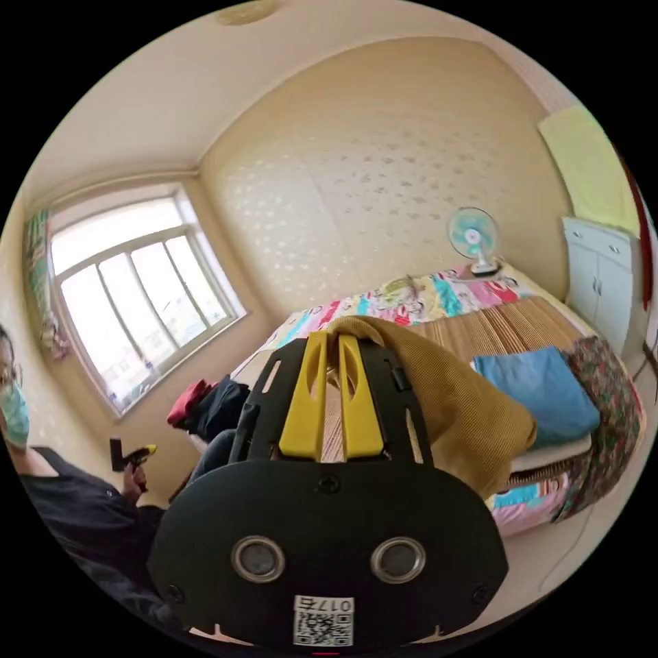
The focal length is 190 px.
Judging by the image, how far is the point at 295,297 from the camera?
2285 mm

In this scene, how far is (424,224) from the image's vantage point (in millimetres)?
1356

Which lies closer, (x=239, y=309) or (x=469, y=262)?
(x=469, y=262)

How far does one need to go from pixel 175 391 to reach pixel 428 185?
2873 mm

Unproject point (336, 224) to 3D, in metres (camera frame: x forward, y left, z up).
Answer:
(1.638, -0.071, 1.048)

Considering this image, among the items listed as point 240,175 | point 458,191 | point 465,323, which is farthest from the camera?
point 240,175

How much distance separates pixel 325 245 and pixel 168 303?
1867mm

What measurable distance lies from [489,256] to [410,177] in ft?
2.898

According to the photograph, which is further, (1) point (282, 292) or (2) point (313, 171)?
(1) point (282, 292)

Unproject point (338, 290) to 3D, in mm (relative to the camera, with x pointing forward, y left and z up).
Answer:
(2019, -103, 486)

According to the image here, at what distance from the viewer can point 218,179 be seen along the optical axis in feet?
5.658

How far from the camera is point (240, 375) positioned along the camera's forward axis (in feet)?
4.823

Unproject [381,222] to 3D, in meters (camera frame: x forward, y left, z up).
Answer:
(1.487, -0.460, 0.997)

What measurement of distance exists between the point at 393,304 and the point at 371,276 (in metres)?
0.552

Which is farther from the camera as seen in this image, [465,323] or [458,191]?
[458,191]

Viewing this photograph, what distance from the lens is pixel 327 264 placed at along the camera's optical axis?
189.8 centimetres

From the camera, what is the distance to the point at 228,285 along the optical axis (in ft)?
7.110

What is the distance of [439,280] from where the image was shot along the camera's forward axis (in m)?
1.366

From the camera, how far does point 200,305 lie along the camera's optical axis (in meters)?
2.034

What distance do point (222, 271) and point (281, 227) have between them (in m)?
0.921

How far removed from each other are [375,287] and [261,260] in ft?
4.626

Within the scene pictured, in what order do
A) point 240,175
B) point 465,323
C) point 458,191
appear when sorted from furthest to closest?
point 240,175 > point 458,191 > point 465,323

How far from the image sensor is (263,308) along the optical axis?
251.2cm
